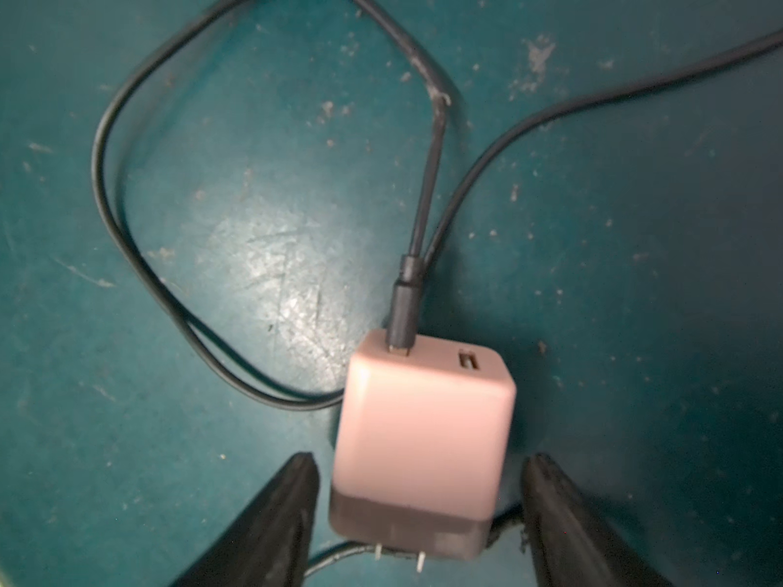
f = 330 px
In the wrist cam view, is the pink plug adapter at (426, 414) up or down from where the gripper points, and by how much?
Up: 1.1 inches
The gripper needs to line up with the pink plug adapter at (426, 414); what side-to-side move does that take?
Right: 0.1 inches
